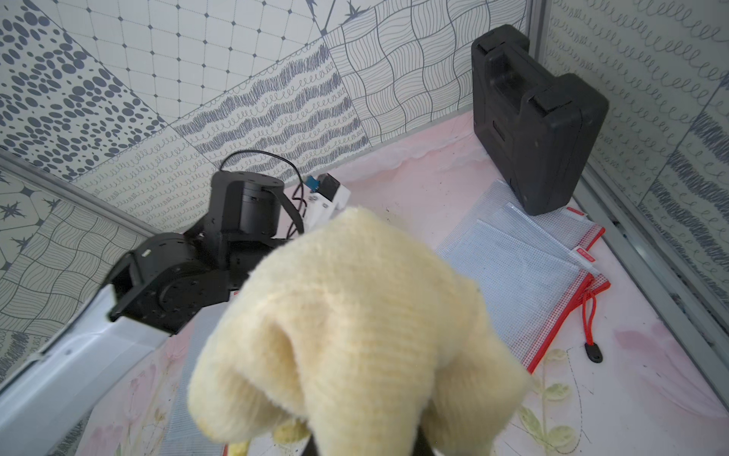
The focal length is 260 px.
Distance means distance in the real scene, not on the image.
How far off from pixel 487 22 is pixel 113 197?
1.031m

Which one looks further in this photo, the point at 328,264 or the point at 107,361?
the point at 107,361

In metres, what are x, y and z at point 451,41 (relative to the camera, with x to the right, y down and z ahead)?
(0.185, -0.349, 0.521)

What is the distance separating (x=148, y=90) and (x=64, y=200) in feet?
1.450

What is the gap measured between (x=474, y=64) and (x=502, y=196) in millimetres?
219

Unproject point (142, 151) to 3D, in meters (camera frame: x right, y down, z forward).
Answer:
(-0.546, -0.170, 0.636)

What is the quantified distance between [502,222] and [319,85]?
455 mm

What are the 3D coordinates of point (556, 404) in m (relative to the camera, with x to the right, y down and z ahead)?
(0.240, 0.206, 0.312)

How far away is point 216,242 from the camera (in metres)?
0.243

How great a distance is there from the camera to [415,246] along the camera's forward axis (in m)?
0.073

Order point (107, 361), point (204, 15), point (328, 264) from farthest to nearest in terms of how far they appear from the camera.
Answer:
point (204, 15), point (107, 361), point (328, 264)

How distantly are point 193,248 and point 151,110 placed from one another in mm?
515

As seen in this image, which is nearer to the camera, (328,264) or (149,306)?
(328,264)

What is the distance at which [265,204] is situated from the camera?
0.257 meters

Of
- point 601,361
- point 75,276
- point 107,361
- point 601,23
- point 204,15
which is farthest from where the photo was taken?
point 75,276

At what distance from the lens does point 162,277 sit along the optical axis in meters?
0.212

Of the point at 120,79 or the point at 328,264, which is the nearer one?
the point at 328,264

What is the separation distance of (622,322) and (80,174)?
1.144 m

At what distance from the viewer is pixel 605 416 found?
29.3 cm

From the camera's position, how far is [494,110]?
0.414 m

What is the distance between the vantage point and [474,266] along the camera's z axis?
428mm

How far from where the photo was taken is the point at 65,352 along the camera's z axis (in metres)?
0.198

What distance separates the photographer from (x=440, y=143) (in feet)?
1.956
